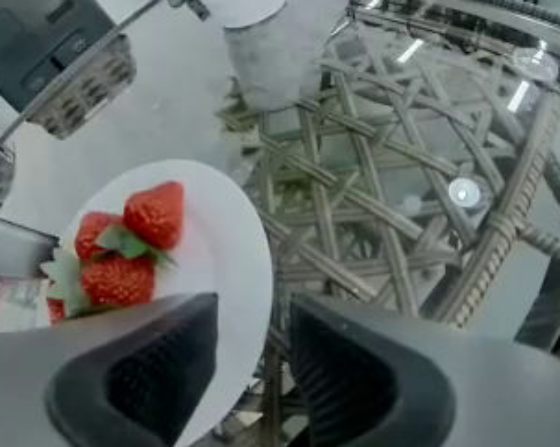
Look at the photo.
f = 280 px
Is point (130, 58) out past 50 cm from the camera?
no
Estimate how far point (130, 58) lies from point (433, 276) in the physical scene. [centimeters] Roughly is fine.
Estimated: 41 cm.
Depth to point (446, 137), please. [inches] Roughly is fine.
The depth is 5 in.
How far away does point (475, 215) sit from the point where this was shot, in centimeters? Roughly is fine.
About 12 cm.
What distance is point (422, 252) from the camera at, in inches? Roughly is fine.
That's 5 in.
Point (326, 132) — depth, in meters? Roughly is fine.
Looks like 0.16 m.
